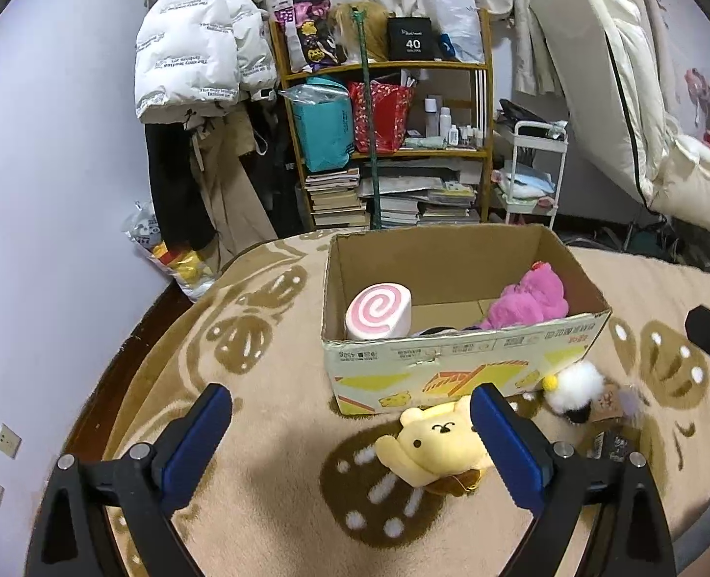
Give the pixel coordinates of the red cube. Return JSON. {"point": null}
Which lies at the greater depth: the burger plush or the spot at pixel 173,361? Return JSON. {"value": null}
